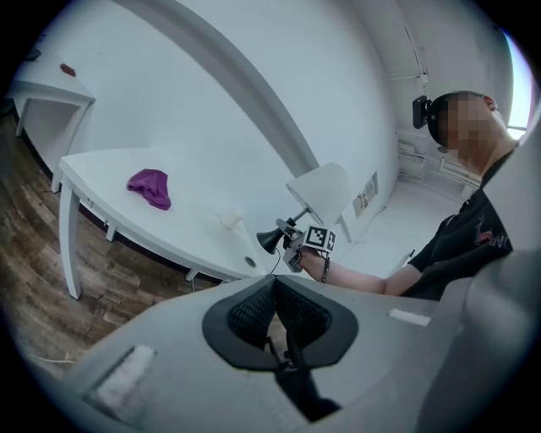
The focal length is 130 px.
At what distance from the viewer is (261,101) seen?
662mm

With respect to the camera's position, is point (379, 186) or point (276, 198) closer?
point (276, 198)

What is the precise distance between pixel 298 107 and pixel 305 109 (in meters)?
0.052

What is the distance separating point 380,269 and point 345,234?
0.741 m

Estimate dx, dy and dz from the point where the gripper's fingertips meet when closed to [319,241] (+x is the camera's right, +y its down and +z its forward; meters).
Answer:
(0.118, 0.025, 0.225)

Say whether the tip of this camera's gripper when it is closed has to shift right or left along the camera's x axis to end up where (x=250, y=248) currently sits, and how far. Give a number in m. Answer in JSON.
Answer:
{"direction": "left", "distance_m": 0.128}

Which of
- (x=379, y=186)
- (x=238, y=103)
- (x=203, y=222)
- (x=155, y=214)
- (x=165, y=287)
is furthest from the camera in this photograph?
(x=379, y=186)

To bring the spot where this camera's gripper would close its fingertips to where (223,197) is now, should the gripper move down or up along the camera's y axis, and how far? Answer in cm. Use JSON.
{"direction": "up", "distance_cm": 16.0}

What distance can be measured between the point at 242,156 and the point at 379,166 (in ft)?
5.312

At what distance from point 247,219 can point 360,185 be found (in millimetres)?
1253

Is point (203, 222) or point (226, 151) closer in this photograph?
point (203, 222)

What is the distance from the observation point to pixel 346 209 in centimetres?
130.5

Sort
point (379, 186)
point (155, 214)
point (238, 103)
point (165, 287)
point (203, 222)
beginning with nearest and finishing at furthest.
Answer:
point (155, 214), point (203, 222), point (238, 103), point (165, 287), point (379, 186)

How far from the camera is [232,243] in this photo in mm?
561

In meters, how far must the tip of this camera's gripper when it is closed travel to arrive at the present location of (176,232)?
0.354

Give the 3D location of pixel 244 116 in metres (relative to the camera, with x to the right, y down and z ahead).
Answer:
(-0.175, -0.597, 0.672)

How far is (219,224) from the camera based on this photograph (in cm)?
60.3

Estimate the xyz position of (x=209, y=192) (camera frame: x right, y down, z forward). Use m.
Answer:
(-0.426, -0.136, 0.796)

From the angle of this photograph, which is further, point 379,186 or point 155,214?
point 379,186

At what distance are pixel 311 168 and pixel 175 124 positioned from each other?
1017 mm

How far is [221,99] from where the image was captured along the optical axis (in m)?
0.572

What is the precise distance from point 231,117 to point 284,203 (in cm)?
76.3

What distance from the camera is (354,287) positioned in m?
0.290

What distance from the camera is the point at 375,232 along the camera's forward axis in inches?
66.91

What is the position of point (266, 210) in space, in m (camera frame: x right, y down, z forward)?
(-0.053, -0.022, 1.062)

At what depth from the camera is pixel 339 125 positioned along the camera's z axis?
809 millimetres

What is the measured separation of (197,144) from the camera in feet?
2.087
